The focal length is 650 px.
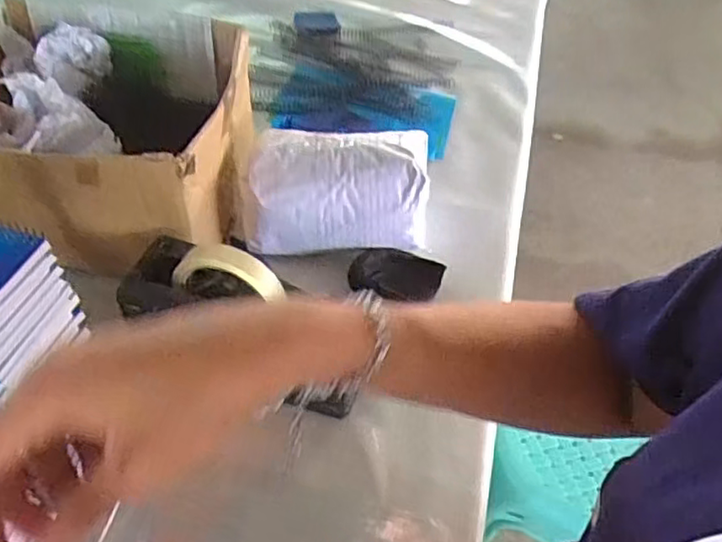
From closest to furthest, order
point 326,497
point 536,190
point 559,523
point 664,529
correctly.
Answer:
point 664,529 < point 326,497 < point 559,523 < point 536,190

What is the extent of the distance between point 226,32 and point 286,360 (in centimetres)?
50.0

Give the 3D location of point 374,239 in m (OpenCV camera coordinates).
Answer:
(0.013, -0.031, 0.639)

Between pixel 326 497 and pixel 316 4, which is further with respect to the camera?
pixel 316 4

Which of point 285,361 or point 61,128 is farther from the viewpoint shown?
point 61,128

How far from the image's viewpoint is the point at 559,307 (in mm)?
347

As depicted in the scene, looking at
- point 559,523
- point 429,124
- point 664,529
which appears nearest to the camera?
point 664,529

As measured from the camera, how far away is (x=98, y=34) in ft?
2.236

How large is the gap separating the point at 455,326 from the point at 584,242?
161.1 cm

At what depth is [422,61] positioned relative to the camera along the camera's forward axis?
91.4 centimetres

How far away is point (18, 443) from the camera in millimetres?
233

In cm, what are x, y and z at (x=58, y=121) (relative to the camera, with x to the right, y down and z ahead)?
(-26.7, -13.2, 57.3)

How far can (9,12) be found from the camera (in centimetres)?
67.3

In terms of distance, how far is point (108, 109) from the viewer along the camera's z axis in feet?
2.284

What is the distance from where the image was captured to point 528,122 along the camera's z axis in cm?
85.0

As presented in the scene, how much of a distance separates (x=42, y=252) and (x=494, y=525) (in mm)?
633

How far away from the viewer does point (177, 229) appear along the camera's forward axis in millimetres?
565

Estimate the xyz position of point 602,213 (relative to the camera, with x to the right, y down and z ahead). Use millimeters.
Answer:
(687, -164, 1845)

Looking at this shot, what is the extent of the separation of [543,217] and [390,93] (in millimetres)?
1107

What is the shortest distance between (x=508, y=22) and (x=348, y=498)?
0.787m

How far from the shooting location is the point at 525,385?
1.070 ft

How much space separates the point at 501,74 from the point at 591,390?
2.198 ft

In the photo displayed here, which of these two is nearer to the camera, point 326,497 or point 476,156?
point 326,497
